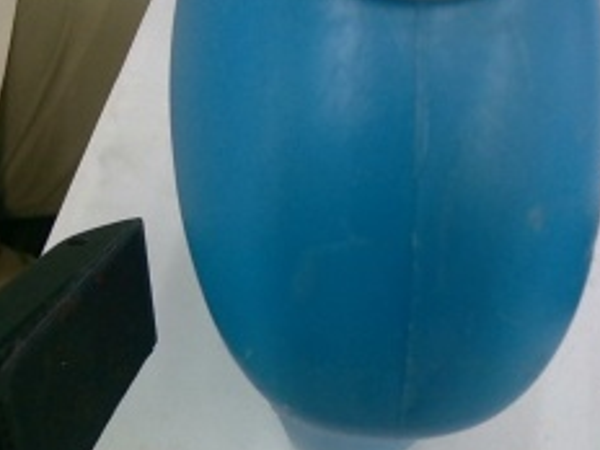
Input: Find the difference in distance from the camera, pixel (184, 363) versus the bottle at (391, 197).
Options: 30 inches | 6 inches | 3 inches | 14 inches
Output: 6 inches
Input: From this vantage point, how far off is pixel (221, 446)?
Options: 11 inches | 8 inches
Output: 8 inches
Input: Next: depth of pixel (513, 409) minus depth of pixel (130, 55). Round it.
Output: -3 inches
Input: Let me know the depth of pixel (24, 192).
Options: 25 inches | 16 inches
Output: 16 inches
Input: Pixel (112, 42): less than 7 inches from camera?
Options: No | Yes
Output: No
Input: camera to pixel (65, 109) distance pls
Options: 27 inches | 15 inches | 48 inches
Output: 15 inches
